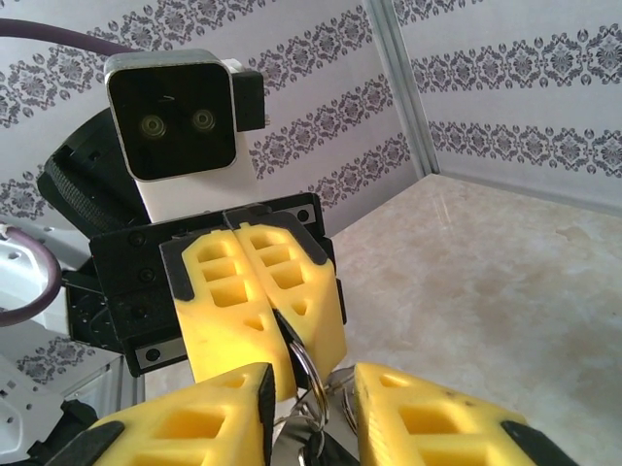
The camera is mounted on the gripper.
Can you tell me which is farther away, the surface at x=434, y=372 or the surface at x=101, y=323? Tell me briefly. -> That would be the surface at x=434, y=372.
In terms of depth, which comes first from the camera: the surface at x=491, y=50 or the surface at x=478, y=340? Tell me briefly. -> It's the surface at x=478, y=340.
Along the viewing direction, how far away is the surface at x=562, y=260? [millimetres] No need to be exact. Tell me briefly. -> It's about 493 millimeters away.
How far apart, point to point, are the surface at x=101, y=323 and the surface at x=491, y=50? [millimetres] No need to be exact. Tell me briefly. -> Roughly 648 millimeters.
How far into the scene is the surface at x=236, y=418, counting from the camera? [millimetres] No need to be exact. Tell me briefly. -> I'd estimate 66 millimeters.
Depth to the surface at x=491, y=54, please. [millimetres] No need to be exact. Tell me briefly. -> Roughly 599 millimeters from the viewpoint.
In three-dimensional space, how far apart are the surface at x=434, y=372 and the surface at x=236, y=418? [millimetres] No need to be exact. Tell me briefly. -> Somewhere around 420 millimeters.
